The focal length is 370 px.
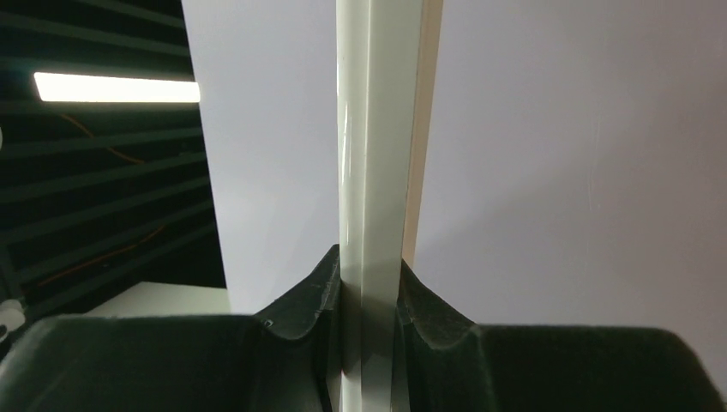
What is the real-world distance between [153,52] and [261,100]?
2741 millimetres

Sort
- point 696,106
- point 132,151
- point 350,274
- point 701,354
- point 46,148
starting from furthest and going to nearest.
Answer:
point 132,151
point 46,148
point 701,354
point 696,106
point 350,274

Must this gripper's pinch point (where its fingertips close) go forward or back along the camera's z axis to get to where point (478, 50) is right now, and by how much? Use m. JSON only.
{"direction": "forward", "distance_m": 0.405}

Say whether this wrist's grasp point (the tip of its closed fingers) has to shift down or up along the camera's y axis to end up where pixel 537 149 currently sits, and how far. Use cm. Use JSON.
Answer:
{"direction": "up", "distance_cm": 11.2}

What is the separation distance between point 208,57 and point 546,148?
603 mm

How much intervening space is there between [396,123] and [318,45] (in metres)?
0.59

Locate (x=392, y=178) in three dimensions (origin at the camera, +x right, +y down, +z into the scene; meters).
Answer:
(0.005, -0.007, 0.082)

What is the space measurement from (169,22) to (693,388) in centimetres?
337.4

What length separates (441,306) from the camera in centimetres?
8.8

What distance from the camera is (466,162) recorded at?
0.60 metres

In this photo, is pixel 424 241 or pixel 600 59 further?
pixel 424 241

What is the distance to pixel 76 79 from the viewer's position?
2403mm

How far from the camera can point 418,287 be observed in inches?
4.02

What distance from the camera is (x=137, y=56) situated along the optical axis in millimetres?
2717

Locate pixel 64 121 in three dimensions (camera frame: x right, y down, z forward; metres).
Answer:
(-1.905, -0.551, 2.281)

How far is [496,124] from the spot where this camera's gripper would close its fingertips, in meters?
0.50

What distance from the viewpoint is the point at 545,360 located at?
31 mm

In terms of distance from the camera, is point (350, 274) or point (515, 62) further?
point (515, 62)

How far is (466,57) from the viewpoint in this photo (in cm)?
56.2

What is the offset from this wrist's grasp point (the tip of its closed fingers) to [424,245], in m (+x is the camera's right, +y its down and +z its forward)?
(0.099, 0.046, 0.515)

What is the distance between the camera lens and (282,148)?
67.7 centimetres

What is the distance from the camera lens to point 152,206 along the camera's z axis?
227.6 cm

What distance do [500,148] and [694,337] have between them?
17.05 inches

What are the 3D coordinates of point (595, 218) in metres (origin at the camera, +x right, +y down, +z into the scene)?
(0.353, 0.013, 0.575)

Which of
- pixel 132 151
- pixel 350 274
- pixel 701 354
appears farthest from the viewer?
pixel 132 151

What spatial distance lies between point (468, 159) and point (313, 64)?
0.990ft

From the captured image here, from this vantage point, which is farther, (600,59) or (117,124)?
(117,124)
